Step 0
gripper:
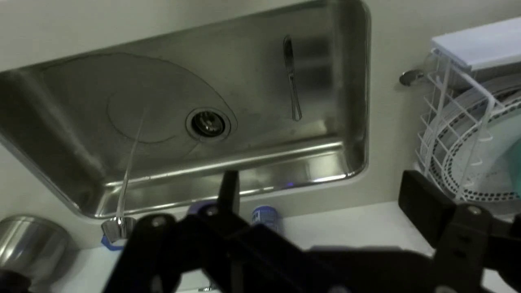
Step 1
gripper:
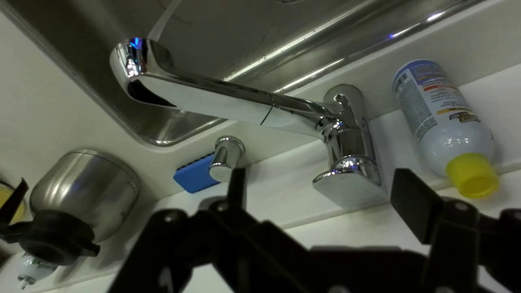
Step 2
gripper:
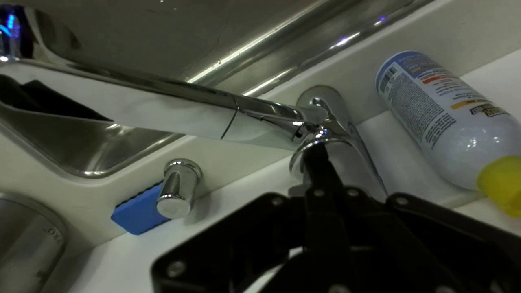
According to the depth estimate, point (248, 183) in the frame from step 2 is 41.4cm from the camera.
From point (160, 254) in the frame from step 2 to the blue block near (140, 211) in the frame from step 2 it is 7.0cm.
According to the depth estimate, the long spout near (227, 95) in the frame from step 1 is 29.2cm from the camera.
